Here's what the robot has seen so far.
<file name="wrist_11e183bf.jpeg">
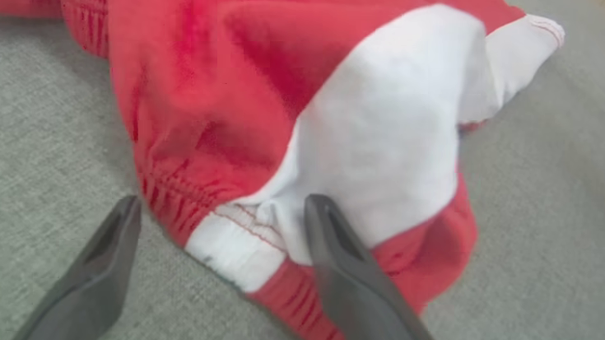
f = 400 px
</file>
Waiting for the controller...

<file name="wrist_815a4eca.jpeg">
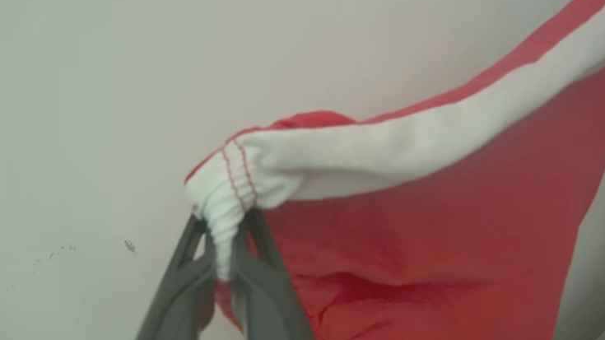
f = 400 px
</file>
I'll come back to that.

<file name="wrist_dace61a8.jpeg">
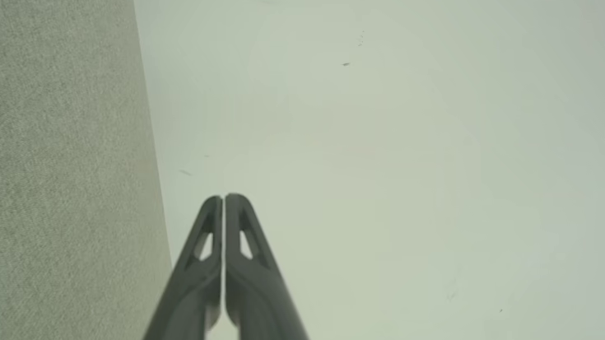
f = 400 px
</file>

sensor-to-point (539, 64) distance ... 47.1 cm.
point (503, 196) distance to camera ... 52.6 cm.
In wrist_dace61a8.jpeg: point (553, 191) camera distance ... 53.0 cm.
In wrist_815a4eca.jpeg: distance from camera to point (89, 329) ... 23.5 cm.
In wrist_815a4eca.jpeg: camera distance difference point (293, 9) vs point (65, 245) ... 6.8 cm.
